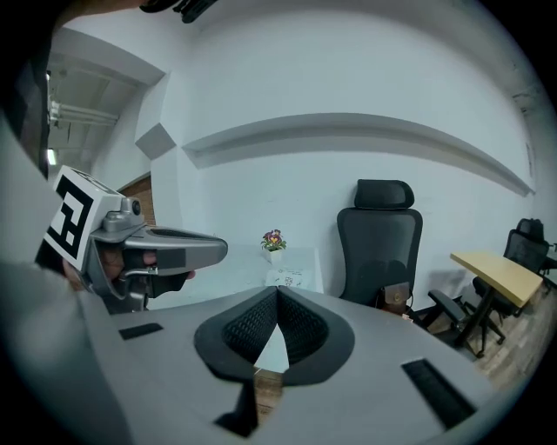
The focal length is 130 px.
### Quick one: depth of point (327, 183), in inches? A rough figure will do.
Roughly 29 inches

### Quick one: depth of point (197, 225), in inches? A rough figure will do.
Roughly 36 inches

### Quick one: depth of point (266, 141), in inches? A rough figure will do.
Roughly 30 inches

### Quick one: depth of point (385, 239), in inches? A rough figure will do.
Roughly 23 inches

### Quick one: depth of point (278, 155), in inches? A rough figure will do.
Roughly 30 inches

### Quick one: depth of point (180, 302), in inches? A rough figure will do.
Roughly 13 inches

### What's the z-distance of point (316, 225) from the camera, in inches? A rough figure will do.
Roughly 31 inches

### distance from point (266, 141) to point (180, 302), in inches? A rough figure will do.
Roughly 36 inches

